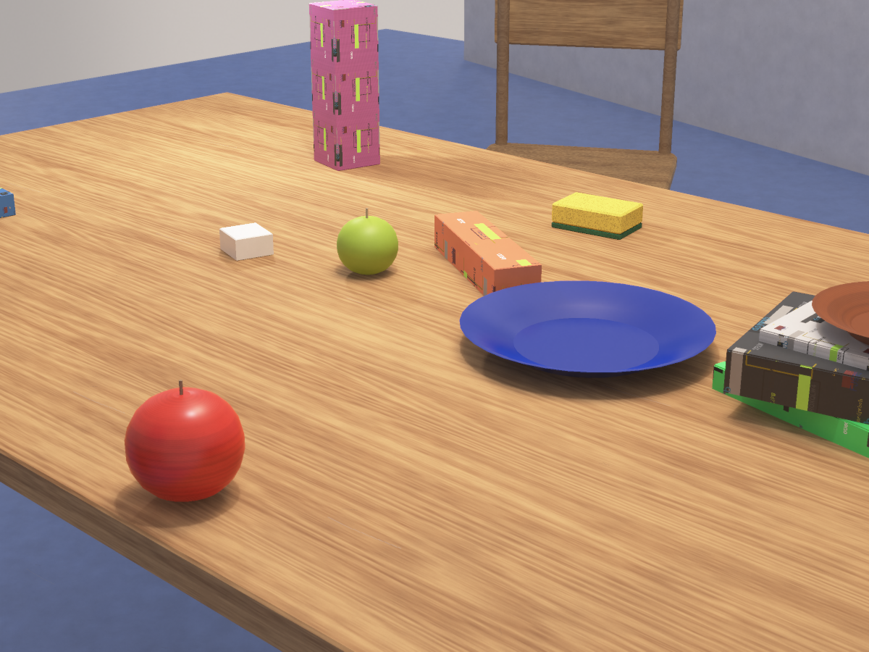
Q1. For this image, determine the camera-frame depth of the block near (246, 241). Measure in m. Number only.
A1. 1.44

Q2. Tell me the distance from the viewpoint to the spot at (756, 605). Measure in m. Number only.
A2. 0.84

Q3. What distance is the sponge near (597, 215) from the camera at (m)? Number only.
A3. 1.51

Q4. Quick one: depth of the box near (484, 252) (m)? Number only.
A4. 1.35

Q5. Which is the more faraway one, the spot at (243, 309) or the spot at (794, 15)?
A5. spot at (794, 15)

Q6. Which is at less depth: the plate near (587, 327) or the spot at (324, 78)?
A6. plate near (587, 327)

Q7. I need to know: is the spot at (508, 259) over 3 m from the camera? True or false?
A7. False.

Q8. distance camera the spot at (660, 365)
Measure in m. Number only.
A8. 1.12

